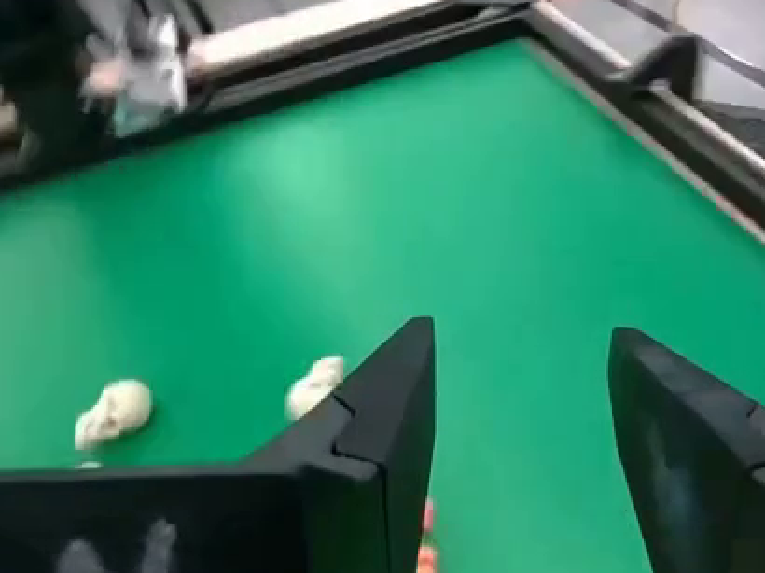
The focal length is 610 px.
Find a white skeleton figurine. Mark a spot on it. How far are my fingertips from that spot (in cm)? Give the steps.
Where the fingertips would meet: pixel (524, 353), depth: about 10.9 cm
White skeleton figurine: pixel (116, 417), depth: about 26.8 cm
Ahead = object depth - fingertip depth = 26.8 - 10.9 = 15.9 cm
Right of the fingertips: about -16.6 cm
Down from the fingertips: about 5.6 cm
Total distance = sqrt(ahead^2 + right^2 + down^2) = sqrt(15.9^2 + (-16.6)^2 + 5.6^2) = 23.7 cm
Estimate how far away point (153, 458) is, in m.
0.27
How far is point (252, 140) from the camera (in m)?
0.44
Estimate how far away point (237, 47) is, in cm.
51.8
